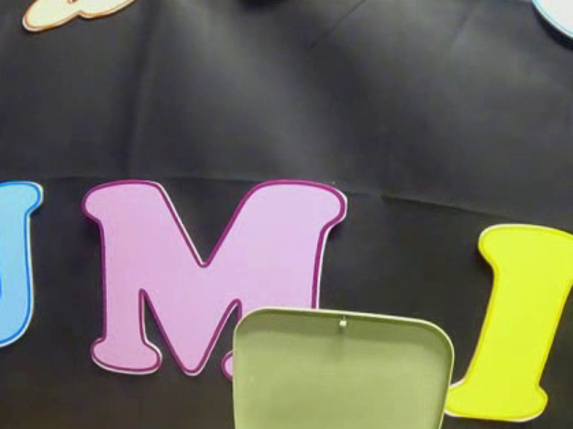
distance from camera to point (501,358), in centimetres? Somewhere near 47.9 centimetres.
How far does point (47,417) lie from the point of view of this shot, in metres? 0.606 metres from the camera.
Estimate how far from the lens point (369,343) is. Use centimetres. It's 33.4 centimetres away.
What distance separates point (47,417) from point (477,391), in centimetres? ~70.1 centimetres
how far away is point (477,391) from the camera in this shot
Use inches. Roughly 19.1 inches from the viewpoint.
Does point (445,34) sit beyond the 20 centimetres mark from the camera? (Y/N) Y
